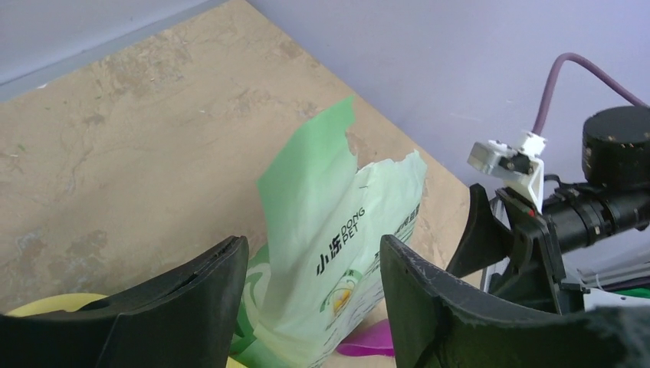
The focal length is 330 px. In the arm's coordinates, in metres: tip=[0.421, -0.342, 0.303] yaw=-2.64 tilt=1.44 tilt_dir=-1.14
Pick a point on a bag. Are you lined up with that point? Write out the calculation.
Bag: at (330, 238)
Spot straight below the gripper: (289, 263)
Offset right in the image ≈ 0.034 m
Offset up in the image ≈ 0.028 m
Image right, in the arm's axes = (cos(yaw), sin(yaw)) = (cos(-2.64), sin(-2.64)) = (-0.877, -0.481)
Image up, in the arm's axes = (-sin(yaw), cos(yaw)) = (0.481, -0.877)
Move = offset right · image right + offset up · image up = 0.034 · (-0.877, -0.481) + 0.028 · (0.481, -0.877) = (-0.016, -0.041) m
Goal = tip + move = (0.421, -0.342) + (-0.016, -0.041) = (0.405, -0.383) m
Length of the move = √((-0.016)² + (-0.041)²) = 0.044 m
Lined up (within 0.02 m)? 0.044 ≥ 0.02, so no
